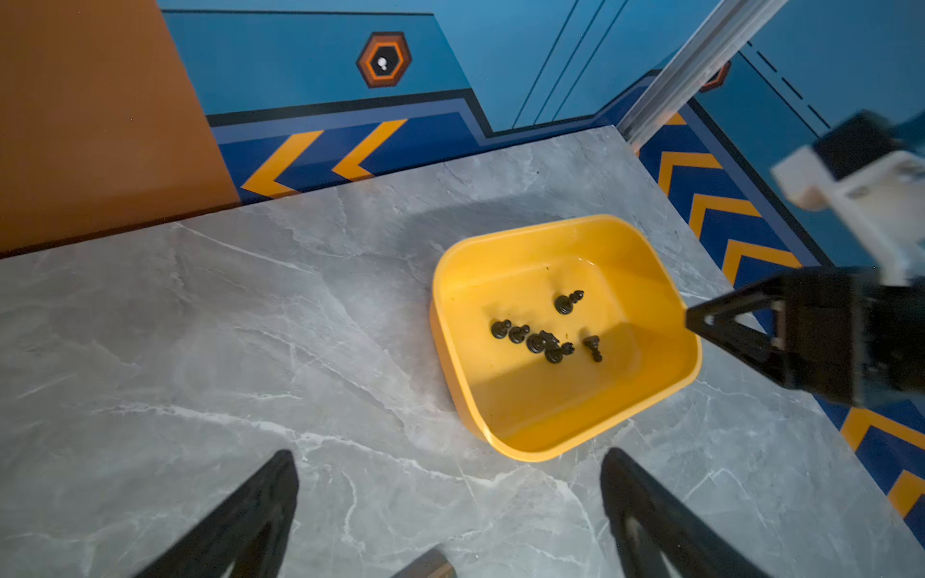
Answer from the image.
**How far must the fingertips go to be at the yellow bin at 535,406? A rough figure will do.**
22 cm

